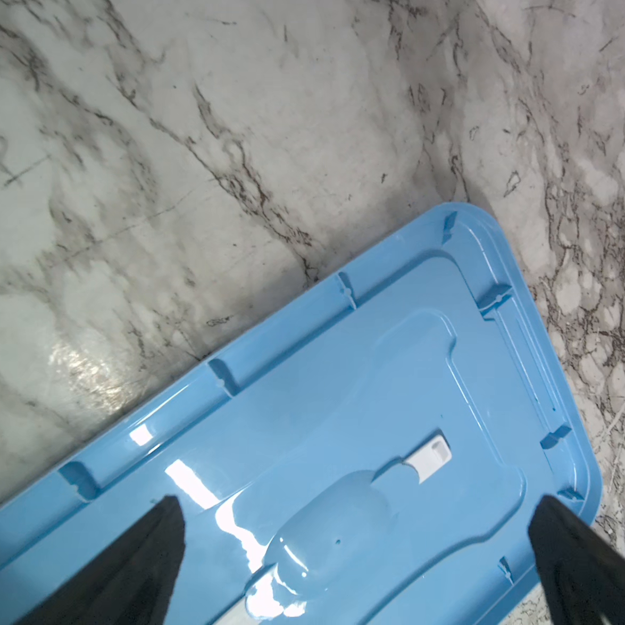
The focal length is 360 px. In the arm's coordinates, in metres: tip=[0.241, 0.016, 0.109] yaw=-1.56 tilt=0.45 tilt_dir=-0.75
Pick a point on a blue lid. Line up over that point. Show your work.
Blue lid: at (402, 368)
Where the gripper would land: (293, 390)
Error right in the picture ≈ 0.063 m
Error up in the picture ≈ 0.005 m
Picture right, in the arm's axes = (cos(yaw), sin(yaw)) = (cos(-1.56), sin(-1.56)) = (0.011, -1.000)
Picture up, in the arm's axes = (-sin(yaw), cos(yaw)) = (1.000, 0.011)
Move = error right × picture right + error up × picture up = 0.063 × (0.011, -1.000) + 0.005 × (1.000, 0.011) = (0.006, -0.063) m
Goal = tip + move = (0.241, 0.016) + (0.006, -0.063) = (0.247, -0.047) m
Distance to move = √(0.006² + (-0.063)²) = 0.063 m
Lined up already (within 0.02 m)? 0.063 ≥ 0.02, so no
